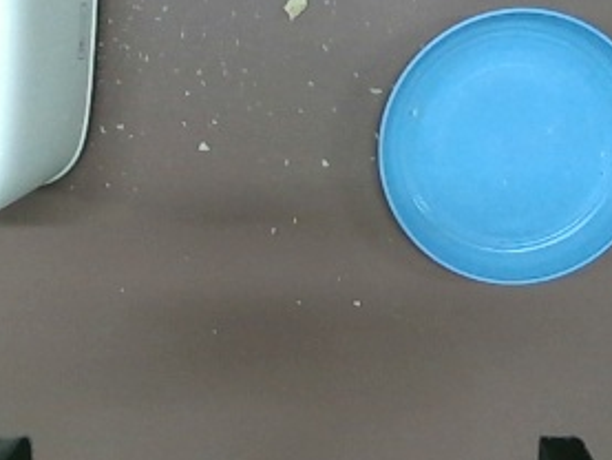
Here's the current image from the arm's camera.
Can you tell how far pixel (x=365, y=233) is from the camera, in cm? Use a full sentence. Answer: The distance between the lens and pixel (x=365, y=233) is 64.2cm.
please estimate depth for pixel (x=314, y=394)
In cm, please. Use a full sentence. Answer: The camera sees pixel (x=314, y=394) at a depth of 67.8cm.
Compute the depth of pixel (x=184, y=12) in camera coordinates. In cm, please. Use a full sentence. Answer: Measured from the camera, pixel (x=184, y=12) is 60.0cm away.
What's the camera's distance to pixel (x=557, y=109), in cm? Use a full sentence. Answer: In camera coordinates, pixel (x=557, y=109) has a depth of 60.7cm.
